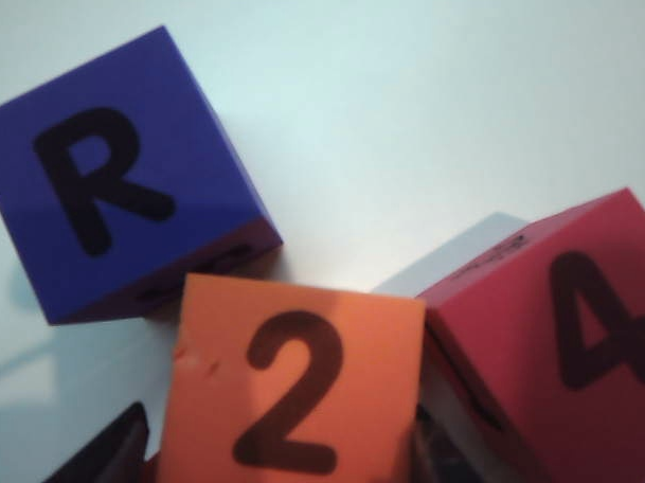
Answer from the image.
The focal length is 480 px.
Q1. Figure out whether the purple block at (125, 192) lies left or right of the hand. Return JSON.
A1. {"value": "left"}

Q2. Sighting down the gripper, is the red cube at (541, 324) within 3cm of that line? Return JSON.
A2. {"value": false}

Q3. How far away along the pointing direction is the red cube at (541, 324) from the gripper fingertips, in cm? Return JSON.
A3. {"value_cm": 1.4}

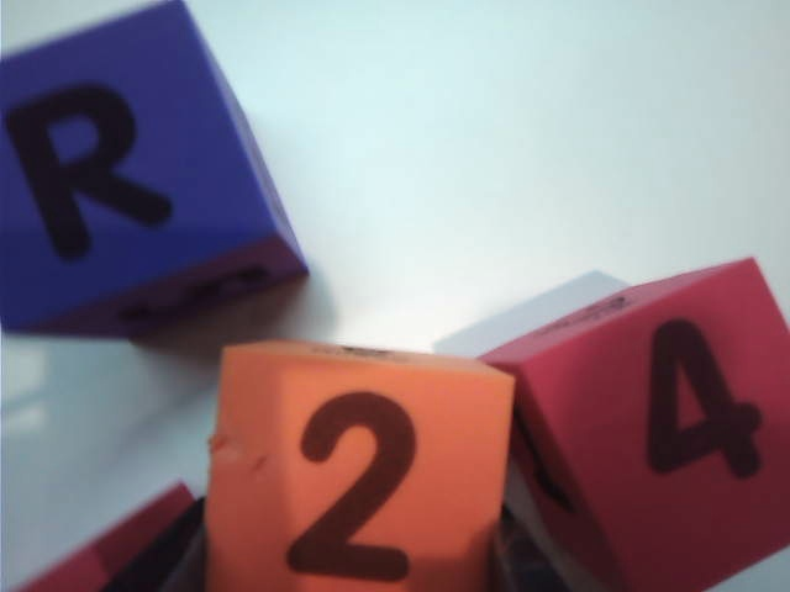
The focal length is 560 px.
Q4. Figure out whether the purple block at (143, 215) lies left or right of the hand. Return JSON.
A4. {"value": "left"}

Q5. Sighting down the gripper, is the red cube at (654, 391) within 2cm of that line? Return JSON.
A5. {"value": false}

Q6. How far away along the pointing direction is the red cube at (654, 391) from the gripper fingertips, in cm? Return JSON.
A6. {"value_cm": 1.7}

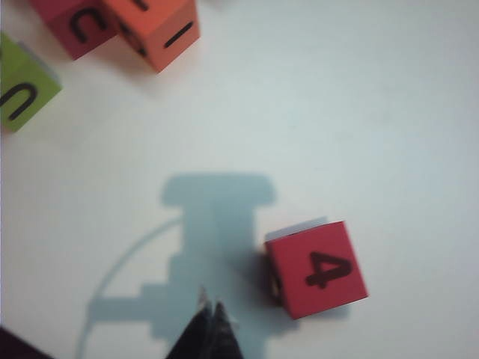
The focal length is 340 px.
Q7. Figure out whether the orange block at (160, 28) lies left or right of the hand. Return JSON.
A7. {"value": "left"}

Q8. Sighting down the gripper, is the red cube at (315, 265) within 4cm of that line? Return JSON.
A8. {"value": false}

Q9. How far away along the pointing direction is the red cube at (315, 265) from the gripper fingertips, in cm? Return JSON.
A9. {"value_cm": 9.7}

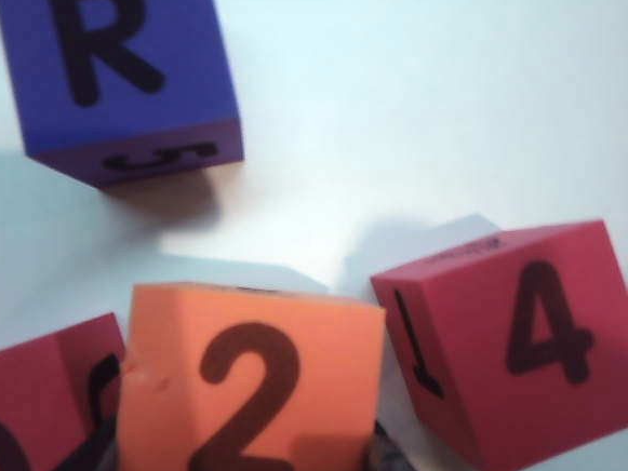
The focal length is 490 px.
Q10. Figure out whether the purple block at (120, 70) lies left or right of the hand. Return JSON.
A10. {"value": "left"}

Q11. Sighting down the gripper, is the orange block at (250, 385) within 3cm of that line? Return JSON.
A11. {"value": true}

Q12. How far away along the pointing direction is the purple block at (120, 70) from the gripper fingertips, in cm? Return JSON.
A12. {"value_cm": 5.4}

